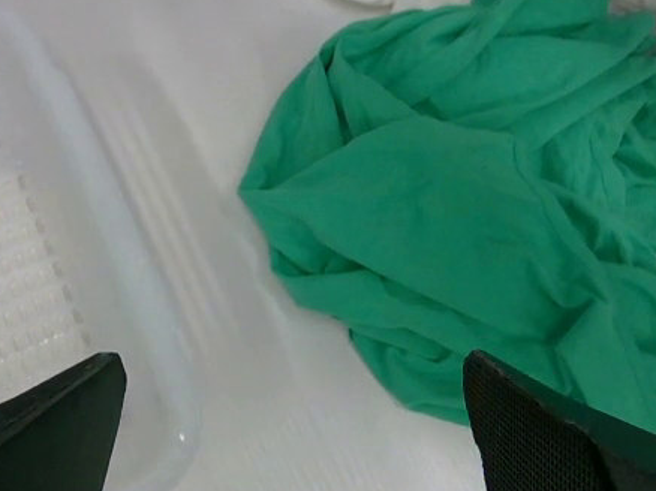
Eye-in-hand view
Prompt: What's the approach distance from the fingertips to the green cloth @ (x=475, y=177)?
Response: About 17.8 centimetres.

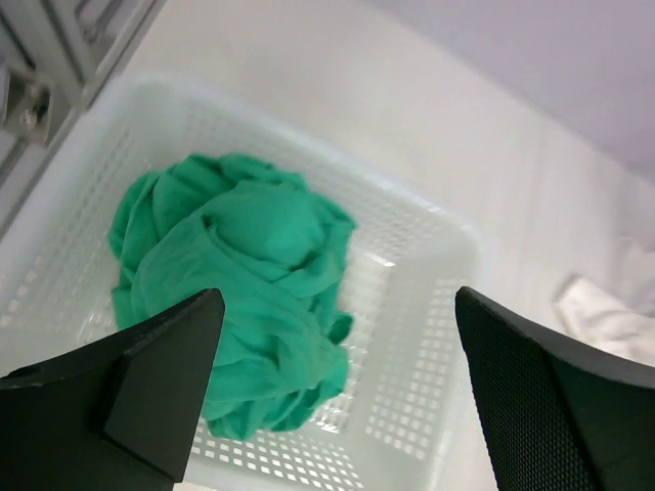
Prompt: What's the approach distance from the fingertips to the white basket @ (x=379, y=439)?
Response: About 1.9 centimetres.

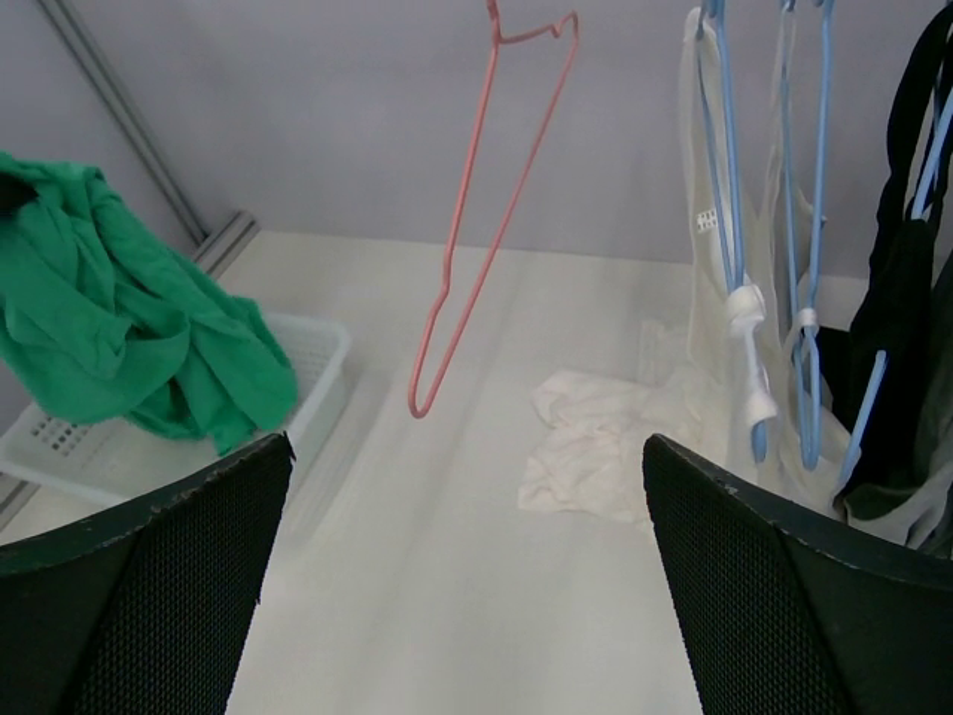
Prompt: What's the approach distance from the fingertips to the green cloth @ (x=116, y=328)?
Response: About 24.9 centimetres.

